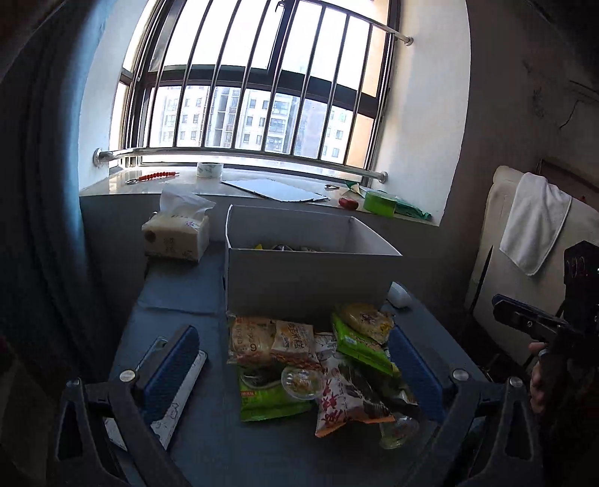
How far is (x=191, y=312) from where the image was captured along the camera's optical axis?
325mm

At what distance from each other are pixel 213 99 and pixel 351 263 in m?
0.883

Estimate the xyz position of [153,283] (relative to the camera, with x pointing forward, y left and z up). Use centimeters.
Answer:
(36.4, 25.9, -4.3)

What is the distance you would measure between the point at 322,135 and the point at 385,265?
779 millimetres

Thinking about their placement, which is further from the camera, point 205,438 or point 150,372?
point 205,438

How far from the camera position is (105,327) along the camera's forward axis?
521 mm

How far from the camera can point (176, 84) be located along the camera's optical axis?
66.6 centimetres

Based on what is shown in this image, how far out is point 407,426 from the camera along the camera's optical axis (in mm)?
176

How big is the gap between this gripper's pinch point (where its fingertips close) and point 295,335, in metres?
0.140

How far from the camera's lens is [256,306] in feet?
1.097

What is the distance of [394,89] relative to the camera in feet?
2.899

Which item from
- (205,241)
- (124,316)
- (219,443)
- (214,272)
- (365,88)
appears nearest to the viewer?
(219,443)

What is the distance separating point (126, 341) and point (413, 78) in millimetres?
1373

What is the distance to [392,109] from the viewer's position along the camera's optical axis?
93.0 centimetres

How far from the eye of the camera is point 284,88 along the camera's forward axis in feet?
2.603

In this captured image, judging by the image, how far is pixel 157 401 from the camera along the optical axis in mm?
60

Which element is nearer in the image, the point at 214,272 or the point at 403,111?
the point at 214,272

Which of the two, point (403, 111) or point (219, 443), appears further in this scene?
point (403, 111)

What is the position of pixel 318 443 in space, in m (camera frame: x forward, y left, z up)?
(0.185, -0.024, -0.194)

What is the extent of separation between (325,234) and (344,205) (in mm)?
143

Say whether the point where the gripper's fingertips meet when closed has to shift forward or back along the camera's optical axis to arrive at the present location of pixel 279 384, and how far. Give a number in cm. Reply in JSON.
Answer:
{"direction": "forward", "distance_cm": 10.2}

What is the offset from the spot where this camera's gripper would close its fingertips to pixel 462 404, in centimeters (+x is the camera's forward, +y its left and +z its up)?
(-8.4, -5.2, -1.0)

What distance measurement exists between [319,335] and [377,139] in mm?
1122

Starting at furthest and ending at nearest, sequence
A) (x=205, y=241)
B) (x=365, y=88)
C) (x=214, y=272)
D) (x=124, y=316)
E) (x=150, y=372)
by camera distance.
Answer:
(x=365, y=88) → (x=124, y=316) → (x=205, y=241) → (x=214, y=272) → (x=150, y=372)

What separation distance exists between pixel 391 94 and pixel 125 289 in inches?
57.23

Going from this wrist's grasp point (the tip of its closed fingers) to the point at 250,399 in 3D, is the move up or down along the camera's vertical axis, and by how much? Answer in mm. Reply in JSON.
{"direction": "down", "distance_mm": 114}

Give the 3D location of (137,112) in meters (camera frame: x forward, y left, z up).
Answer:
(0.691, 0.710, 0.664)
